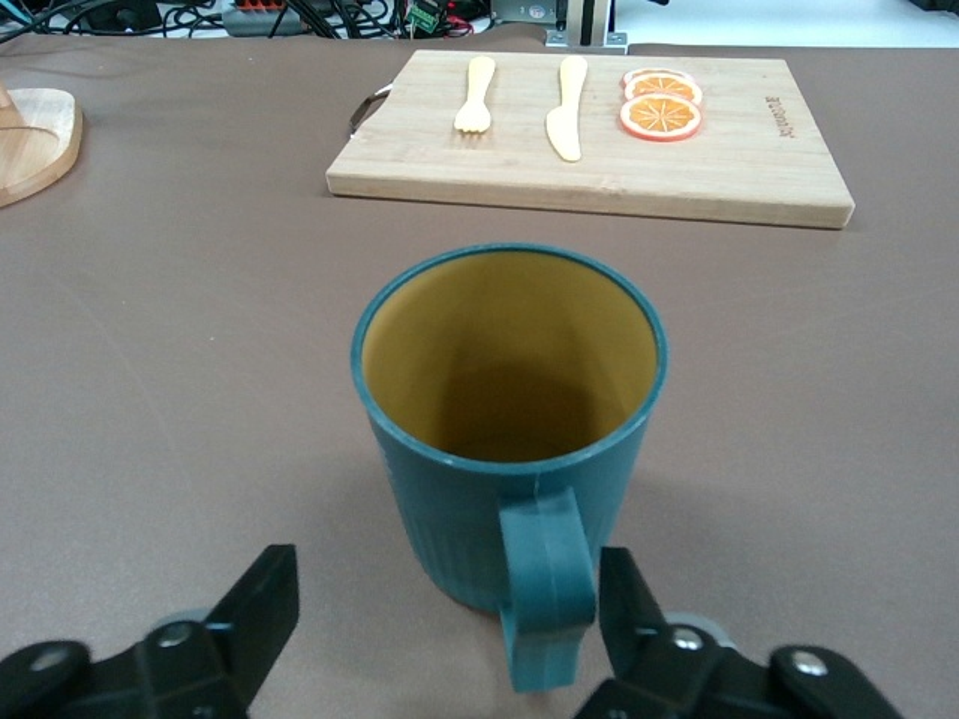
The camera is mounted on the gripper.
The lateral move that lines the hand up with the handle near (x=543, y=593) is 2.3 cm right.
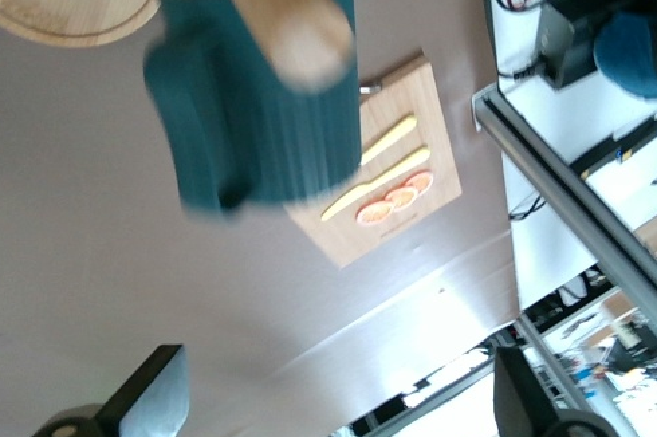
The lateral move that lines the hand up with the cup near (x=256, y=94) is 2.9 cm left.
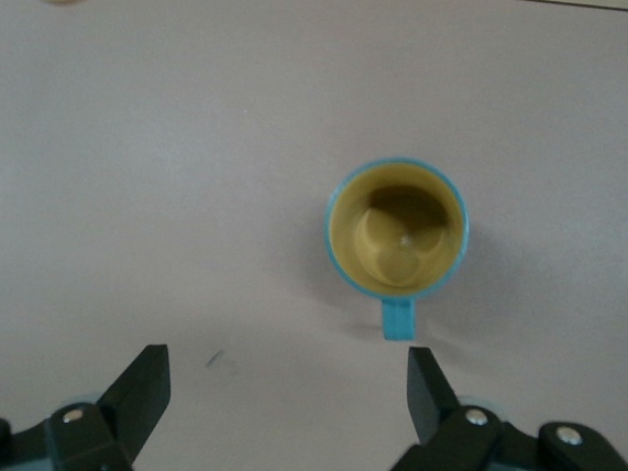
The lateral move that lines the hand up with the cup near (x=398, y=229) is 7.5 cm right.
